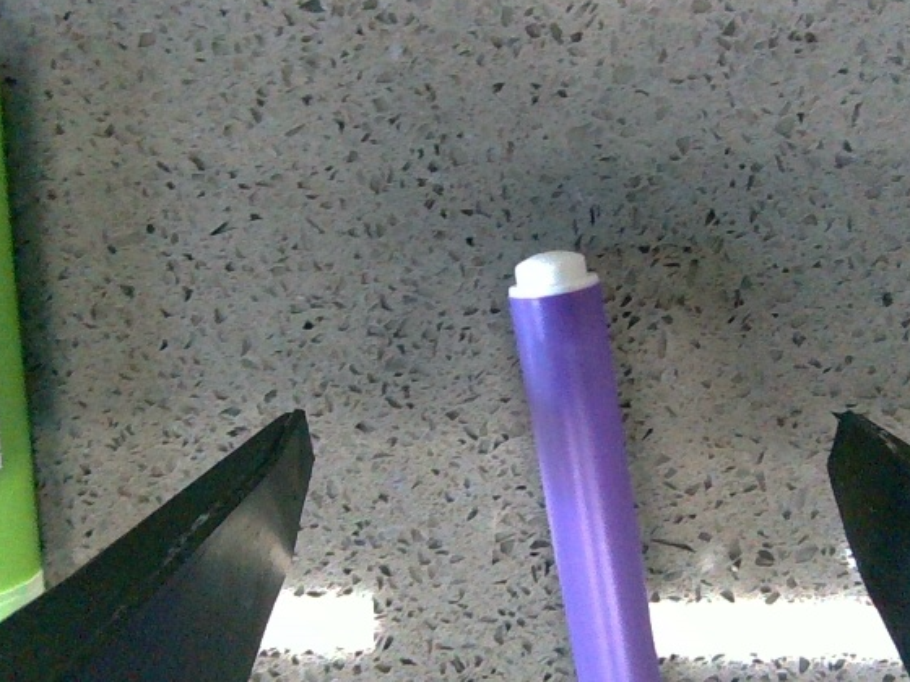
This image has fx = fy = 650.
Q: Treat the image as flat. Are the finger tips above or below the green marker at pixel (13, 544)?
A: In the image, the finger tips are above the green marker at pixel (13, 544).
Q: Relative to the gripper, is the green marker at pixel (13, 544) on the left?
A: yes
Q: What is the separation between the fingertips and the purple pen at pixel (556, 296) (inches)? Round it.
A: 1 in in a straight line.
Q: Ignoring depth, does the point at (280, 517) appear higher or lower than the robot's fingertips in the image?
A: In the image, the point at (280, 517) appears lower than the robot's fingertips.
